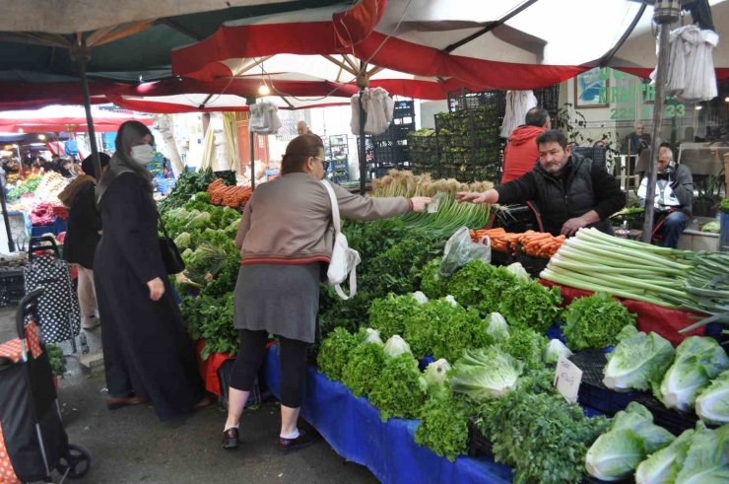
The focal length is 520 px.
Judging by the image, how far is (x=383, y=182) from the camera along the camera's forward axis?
20.0 ft

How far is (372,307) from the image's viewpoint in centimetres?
367

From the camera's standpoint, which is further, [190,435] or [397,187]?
[397,187]

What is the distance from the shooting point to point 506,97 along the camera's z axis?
7473mm

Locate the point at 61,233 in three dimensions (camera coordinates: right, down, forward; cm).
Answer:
(-583, -17, 1001)

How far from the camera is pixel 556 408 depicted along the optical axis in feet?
6.33

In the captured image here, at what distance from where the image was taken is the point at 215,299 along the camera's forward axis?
4801 mm

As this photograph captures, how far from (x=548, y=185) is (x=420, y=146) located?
16.6 ft

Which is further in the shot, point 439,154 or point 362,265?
point 439,154

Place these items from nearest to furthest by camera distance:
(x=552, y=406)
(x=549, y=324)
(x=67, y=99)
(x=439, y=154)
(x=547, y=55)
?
1. (x=552, y=406)
2. (x=549, y=324)
3. (x=547, y=55)
4. (x=67, y=99)
5. (x=439, y=154)

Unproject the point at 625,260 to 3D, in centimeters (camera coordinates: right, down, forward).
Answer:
(153, 11, 305)

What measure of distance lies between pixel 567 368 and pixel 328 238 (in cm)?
170

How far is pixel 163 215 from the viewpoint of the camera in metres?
9.45

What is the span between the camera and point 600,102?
484 inches

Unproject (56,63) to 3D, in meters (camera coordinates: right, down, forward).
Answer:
(-3.90, -2.26, 6.59)

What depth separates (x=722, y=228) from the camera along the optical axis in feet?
21.3

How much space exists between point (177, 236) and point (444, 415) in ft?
19.5

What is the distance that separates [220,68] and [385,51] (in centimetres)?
222

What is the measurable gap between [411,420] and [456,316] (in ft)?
2.20

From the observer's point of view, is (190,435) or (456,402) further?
(190,435)

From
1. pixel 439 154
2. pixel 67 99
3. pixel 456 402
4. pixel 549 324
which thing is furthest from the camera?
pixel 439 154

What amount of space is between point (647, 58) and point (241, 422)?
5.38 metres

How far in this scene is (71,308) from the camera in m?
5.52
